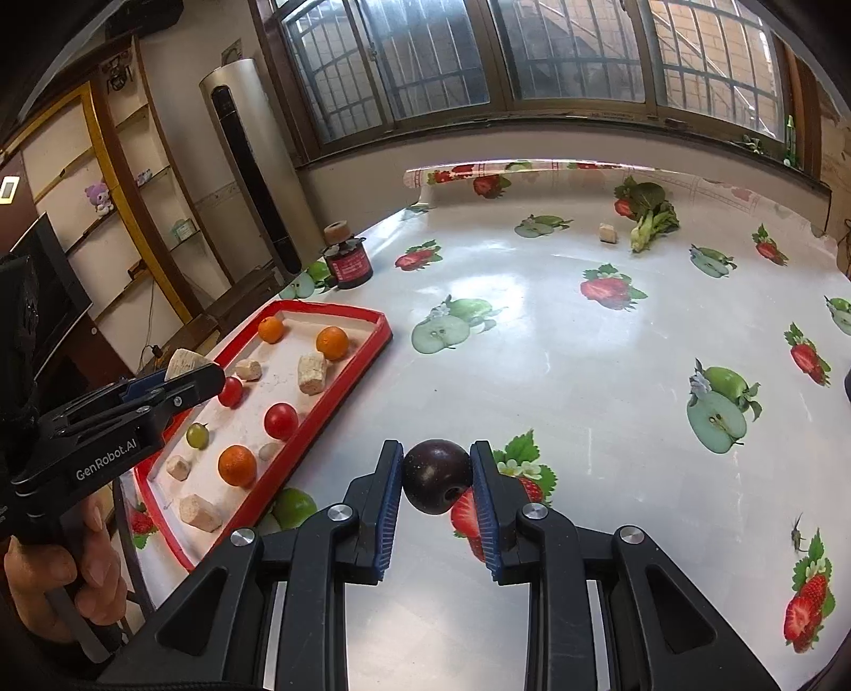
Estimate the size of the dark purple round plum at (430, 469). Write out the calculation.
Actual size ≈ 2.6 cm
Edge pixels: (409, 449), (459, 497)
Apparent size = √((459 − 409)² + (497 − 449)²) = 69 px
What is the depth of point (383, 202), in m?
1.665
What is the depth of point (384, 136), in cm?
140.4
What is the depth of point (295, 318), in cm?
40.2
